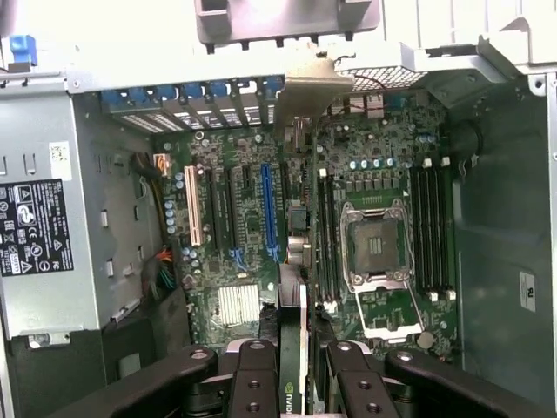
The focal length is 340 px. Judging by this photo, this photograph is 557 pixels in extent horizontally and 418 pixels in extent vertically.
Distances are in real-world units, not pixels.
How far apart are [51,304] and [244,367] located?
211mm

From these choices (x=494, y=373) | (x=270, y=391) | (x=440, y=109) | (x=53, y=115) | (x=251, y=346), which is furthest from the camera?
(x=440, y=109)

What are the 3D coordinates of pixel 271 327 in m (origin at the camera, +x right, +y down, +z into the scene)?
(-0.003, 0.043, 0.128)

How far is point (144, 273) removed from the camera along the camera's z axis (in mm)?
320

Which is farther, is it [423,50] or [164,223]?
[164,223]

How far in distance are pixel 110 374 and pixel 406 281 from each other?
299mm

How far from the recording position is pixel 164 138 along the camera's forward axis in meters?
0.377

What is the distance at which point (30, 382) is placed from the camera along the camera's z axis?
241 mm

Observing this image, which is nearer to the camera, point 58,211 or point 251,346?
point 251,346

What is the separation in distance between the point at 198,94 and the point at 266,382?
229mm

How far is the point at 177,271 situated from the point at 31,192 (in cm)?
16.5

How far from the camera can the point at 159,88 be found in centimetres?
25.3

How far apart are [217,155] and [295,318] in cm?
27.9

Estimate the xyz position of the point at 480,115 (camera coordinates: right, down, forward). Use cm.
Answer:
(19.1, -9.2, 31.8)

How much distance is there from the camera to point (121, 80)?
8.88 inches

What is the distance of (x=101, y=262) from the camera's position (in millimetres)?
252

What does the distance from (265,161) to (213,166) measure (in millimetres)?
57

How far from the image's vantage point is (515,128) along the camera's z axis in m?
0.272

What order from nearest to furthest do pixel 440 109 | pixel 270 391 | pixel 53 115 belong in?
pixel 270 391 → pixel 53 115 → pixel 440 109

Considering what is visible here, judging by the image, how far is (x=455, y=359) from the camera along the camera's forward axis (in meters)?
0.395

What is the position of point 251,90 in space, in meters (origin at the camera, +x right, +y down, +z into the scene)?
(-0.021, -0.096, 0.268)

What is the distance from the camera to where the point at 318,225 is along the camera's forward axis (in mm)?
383

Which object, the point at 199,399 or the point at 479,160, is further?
the point at 479,160
